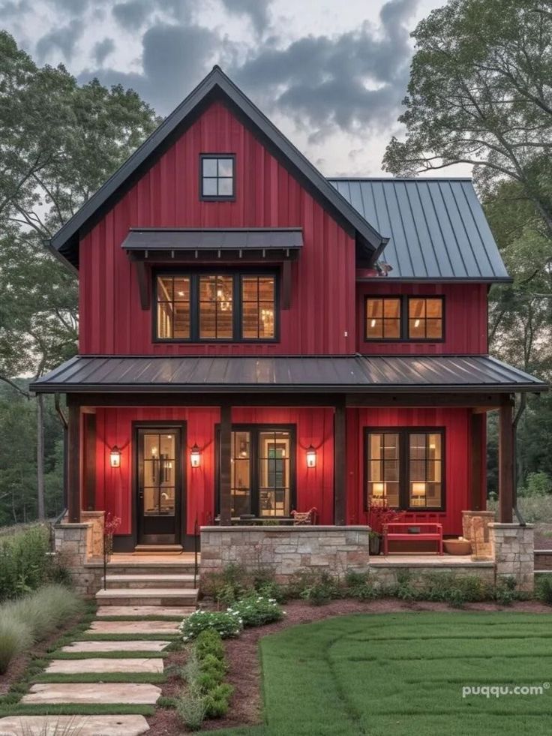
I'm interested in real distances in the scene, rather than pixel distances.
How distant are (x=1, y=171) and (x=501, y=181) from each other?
20.9 m

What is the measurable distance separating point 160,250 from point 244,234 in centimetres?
187

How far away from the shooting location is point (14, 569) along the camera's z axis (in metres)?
11.1

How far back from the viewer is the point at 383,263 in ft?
51.2

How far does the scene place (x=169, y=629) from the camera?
33.4 feet

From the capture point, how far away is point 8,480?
45312 mm

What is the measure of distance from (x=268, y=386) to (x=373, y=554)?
412cm

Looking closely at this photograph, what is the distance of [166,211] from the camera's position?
14812 millimetres

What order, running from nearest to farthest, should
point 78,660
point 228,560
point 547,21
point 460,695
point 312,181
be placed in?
point 460,695 → point 78,660 → point 228,560 → point 312,181 → point 547,21

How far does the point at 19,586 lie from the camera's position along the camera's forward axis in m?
10.8

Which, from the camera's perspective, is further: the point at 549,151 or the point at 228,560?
the point at 549,151

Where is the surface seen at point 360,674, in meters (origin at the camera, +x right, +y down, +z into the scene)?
(0.98, 3.58, 7.86)

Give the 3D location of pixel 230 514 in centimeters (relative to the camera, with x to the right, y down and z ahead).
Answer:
(-86, 276, 1271)

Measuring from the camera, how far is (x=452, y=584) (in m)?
12.0

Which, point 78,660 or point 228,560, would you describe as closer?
point 78,660

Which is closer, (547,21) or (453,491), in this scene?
(453,491)

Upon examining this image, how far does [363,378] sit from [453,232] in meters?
5.79

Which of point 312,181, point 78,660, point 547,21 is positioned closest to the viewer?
point 78,660

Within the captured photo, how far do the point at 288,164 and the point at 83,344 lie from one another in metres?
5.94

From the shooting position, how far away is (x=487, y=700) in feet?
23.2

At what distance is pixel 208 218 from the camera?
14.8 metres

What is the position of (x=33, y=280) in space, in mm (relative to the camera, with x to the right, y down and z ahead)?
(-10077, -3613, 27969)

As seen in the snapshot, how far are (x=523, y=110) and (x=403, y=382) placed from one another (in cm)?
1872
